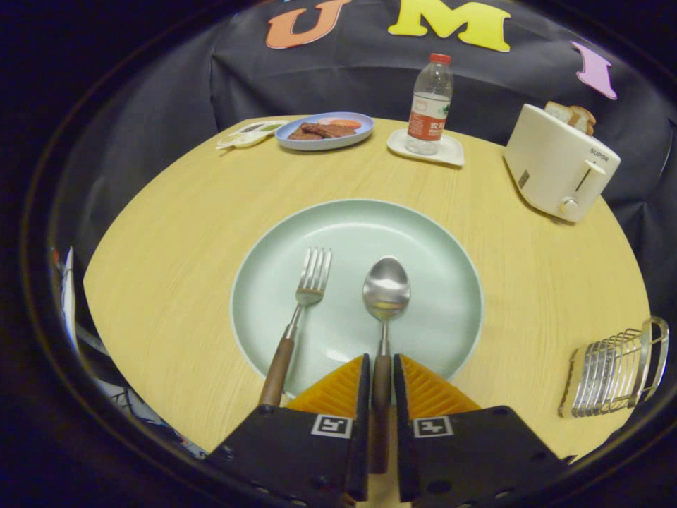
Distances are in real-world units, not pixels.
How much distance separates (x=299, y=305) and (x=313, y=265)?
1.98 inches

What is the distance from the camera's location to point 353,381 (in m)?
0.107

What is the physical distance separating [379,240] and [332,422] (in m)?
0.192

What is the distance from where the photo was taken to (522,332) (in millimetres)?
148

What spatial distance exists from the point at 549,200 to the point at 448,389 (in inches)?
13.09

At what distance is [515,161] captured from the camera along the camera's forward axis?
279mm

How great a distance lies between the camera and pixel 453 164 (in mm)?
337

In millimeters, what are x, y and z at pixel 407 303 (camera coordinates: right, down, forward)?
(56, 47, 177)

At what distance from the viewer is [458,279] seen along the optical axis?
7.10 inches

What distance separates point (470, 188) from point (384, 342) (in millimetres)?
290

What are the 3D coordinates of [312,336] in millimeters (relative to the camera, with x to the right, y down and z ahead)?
(-23, 75, 171)

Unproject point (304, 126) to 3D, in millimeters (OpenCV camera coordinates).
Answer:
(-88, -300, 399)

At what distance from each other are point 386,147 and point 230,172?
303 millimetres

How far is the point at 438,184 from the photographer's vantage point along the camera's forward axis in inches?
11.77

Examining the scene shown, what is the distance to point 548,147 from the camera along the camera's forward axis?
6.60 inches

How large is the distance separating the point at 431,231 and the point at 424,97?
0.262 metres

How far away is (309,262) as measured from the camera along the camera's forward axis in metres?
0.216

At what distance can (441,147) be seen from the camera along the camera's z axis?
36.6 cm

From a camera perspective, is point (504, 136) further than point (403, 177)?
Yes

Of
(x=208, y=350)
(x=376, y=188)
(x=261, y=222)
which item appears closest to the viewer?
(x=208, y=350)

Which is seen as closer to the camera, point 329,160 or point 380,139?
point 329,160

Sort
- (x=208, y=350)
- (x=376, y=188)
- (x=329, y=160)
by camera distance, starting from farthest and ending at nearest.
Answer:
1. (x=329, y=160)
2. (x=376, y=188)
3. (x=208, y=350)

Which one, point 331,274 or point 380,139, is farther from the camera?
point 380,139
